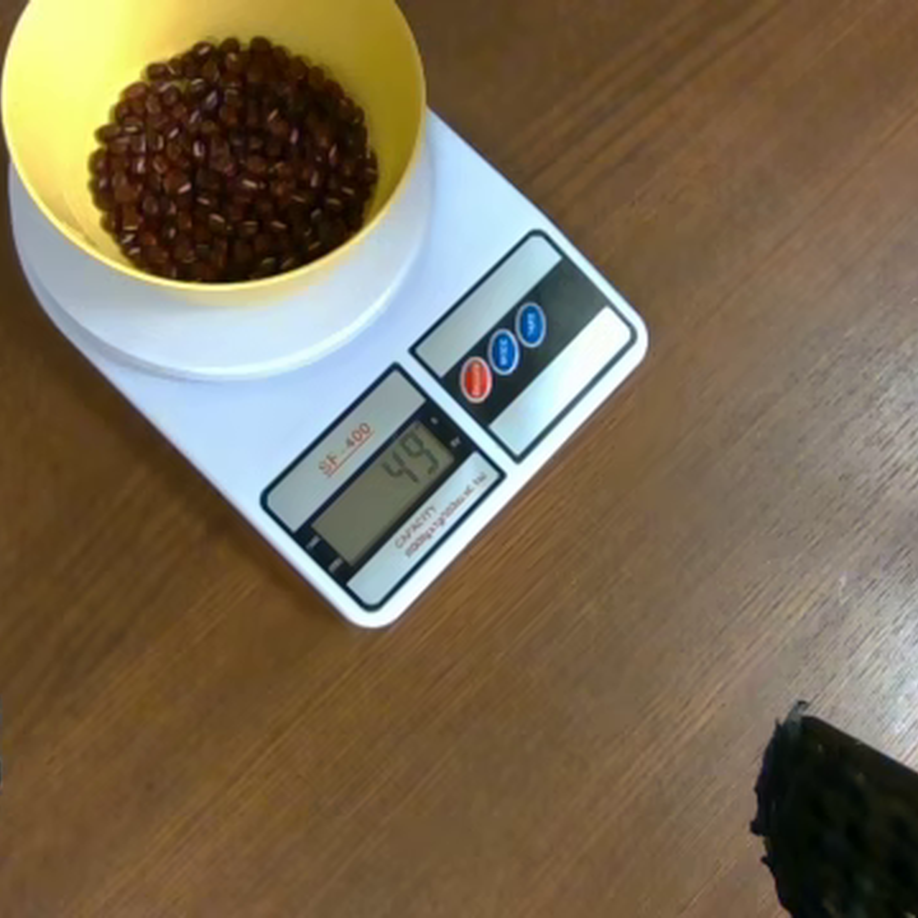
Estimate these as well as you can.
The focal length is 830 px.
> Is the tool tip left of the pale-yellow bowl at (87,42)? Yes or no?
no
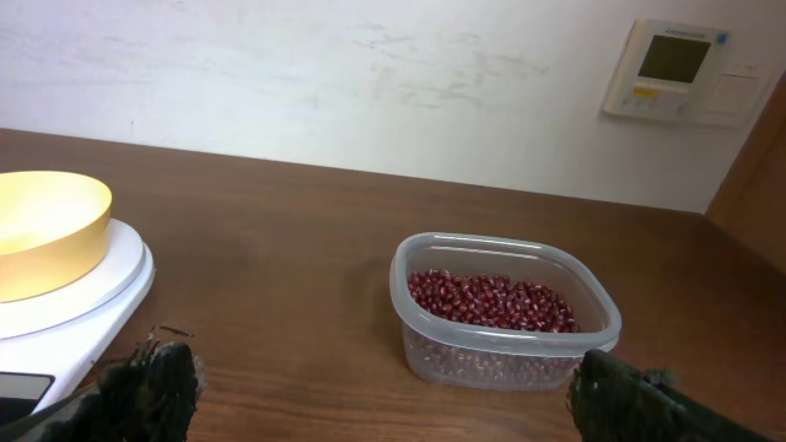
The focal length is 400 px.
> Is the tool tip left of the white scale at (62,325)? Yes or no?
no
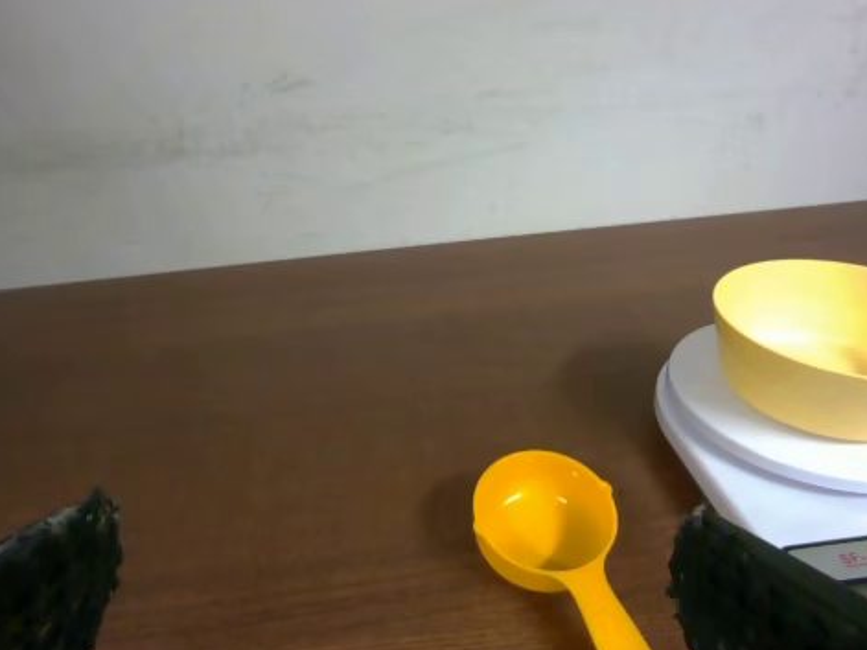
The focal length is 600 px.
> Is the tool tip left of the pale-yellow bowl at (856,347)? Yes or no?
yes
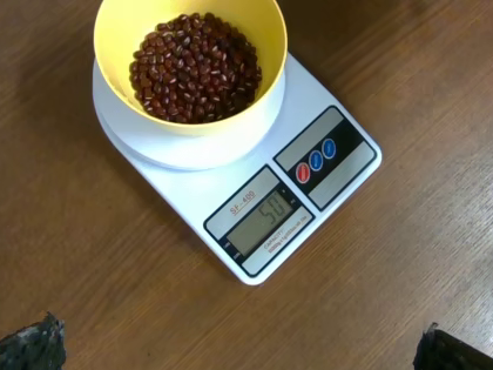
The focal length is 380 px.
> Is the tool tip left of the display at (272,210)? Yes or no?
yes
